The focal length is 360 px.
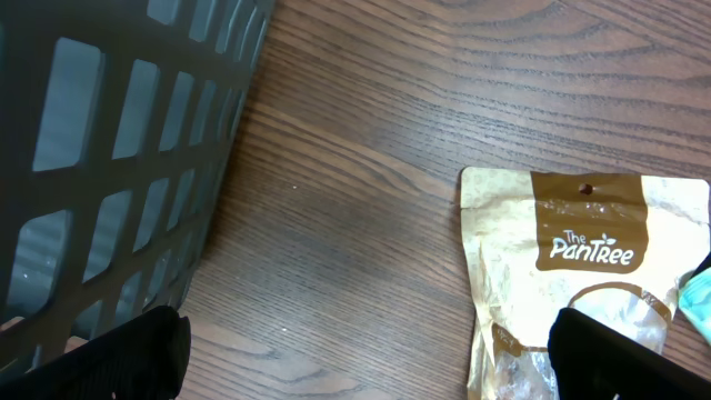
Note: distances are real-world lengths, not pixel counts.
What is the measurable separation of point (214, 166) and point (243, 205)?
0.04 meters

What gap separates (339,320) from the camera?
260 millimetres

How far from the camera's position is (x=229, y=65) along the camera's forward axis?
0.18 m

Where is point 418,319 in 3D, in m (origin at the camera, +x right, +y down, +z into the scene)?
(0.044, 0.084, 0.257)

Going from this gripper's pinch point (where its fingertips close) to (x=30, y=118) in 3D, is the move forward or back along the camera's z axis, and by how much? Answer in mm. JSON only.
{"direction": "back", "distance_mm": 20}

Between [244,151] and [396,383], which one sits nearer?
[244,151]

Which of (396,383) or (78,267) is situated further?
(396,383)

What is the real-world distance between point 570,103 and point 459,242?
0.367ft

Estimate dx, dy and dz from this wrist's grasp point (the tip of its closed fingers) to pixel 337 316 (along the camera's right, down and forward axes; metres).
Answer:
(-0.013, 0.049, 0.164)

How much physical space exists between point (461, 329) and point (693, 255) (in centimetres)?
15.3

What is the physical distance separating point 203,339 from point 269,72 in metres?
0.20

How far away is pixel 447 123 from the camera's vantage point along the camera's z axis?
9.08 inches

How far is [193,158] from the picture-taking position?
6.85 inches

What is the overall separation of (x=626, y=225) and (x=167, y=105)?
25.8 cm

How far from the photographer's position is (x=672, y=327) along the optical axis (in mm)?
248

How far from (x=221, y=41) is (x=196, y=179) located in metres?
0.07

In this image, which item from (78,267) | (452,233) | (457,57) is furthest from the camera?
(452,233)

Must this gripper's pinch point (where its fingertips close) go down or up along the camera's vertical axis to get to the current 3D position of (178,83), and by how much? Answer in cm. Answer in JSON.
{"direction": "up", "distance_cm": 7.8}

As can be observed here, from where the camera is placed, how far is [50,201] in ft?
0.29

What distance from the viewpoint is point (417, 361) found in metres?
0.26

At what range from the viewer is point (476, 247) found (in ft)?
0.79

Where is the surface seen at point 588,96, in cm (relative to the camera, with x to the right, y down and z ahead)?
(14.4, -6.5, 22.3)

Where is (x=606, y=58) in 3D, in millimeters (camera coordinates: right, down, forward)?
(153, -87, 219)

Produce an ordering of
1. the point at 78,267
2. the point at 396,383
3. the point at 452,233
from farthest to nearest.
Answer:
the point at 396,383 → the point at 452,233 → the point at 78,267

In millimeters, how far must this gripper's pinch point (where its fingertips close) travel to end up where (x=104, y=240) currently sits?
87

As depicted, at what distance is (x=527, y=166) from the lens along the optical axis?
9.17 inches

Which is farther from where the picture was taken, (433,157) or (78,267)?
(433,157)
